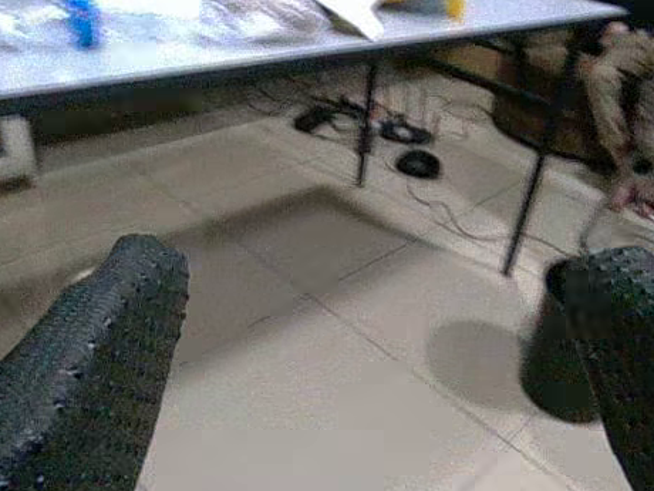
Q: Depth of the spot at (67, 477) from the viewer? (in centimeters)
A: 6.3 centimeters
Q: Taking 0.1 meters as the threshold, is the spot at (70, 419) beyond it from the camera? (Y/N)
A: N
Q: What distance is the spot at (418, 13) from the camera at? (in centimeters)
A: 85.5 centimeters
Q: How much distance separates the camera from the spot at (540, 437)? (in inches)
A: 41.0 inches
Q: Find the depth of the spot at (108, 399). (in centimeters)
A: 7.2 centimeters
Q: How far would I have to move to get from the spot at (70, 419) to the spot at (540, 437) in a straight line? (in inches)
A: 43.7 inches
